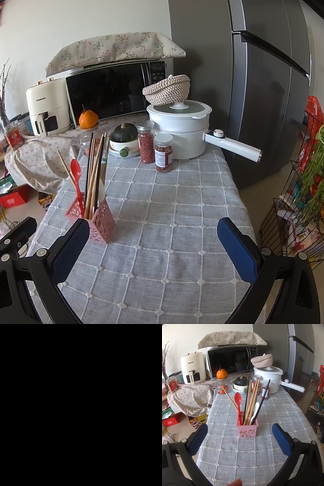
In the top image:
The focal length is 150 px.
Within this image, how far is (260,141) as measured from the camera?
2.120 ft

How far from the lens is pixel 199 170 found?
510 mm

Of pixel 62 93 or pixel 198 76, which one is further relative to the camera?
pixel 198 76

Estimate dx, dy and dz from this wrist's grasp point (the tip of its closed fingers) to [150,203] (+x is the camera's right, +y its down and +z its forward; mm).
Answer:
(-24, 64, 282)

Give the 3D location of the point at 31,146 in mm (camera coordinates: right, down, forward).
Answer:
(-657, -96, 569)

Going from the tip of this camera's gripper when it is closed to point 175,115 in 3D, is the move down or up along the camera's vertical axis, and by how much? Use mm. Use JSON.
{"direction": "up", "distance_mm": 190}

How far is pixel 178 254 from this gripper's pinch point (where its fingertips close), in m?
0.218

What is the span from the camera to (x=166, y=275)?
0.242 m

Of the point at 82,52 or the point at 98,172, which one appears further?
the point at 82,52

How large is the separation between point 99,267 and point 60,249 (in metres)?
0.268

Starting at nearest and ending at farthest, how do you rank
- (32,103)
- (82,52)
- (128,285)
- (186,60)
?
(128,285) < (82,52) < (32,103) < (186,60)

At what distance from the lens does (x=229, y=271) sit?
233mm

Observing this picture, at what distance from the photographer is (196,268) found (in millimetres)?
249

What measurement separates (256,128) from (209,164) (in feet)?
1.005

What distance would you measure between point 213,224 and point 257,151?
0.260 metres

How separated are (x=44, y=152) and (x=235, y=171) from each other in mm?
932

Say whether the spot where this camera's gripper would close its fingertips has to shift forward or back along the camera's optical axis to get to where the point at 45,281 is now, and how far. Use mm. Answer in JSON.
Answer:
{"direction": "back", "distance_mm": 89}

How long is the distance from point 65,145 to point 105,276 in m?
0.609

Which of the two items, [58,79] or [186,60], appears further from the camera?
[186,60]

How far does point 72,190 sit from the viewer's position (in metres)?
0.442

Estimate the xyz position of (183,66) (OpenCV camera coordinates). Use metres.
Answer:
(0.127, -0.557, 0.763)

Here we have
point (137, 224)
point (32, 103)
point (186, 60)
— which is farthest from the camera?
point (186, 60)

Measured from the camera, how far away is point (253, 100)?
49.4cm

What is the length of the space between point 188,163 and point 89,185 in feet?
1.164

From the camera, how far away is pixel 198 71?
2.175 ft

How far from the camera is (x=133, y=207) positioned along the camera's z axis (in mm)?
396

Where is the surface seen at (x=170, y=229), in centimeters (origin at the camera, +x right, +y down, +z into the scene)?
(2.1, 15.8, 33.7)
